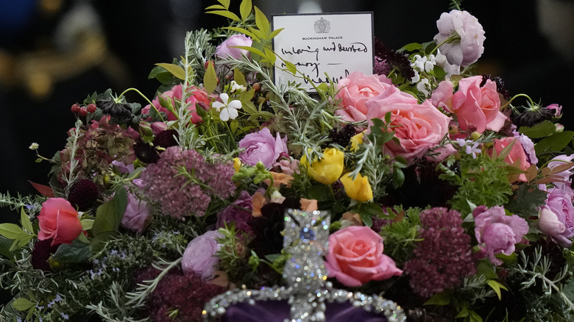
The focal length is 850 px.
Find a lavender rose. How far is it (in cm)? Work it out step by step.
Pixel: (497, 231)
Endpoints: (478, 206), (514, 251)
Size in pixels = sqrt((514 - 478)^2 + (251 - 206)^2) = 58 px
Physical size: about 6.2 cm
Depth = focal length * physical size / size in pixels = 850 * 6.2 / 58 = 90.9 cm
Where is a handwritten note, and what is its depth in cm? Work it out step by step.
Pixel: (323, 46)
Endpoints: (275, 51), (371, 41)
Size in pixels = sqrt((371 - 275)^2 + (51 - 41)^2) = 97 px
Physical size: about 13.5 cm
Depth = focal length * physical size / size in pixels = 850 * 13.5 / 97 = 118.3 cm
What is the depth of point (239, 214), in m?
0.99
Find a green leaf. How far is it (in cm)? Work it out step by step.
Pixel: (110, 212)
Endpoints: (96, 235), (125, 188)
Size in pixels = sqrt((125 - 96)^2 + (235 - 188)^2) = 55 px
Physical size: about 6.5 cm
Depth = focal length * physical size / size in pixels = 850 * 6.5 / 55 = 100.5 cm
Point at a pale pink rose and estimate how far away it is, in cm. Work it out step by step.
Pixel: (408, 123)
Endpoints: (374, 98), (438, 143)
Size in pixels = sqrt((438 - 374)^2 + (143 - 98)^2) = 78 px
Physical size: about 9.4 cm
Depth = focal length * physical size / size in pixels = 850 * 9.4 / 78 = 102.4 cm
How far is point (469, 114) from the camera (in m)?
1.11
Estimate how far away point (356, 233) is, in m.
0.90
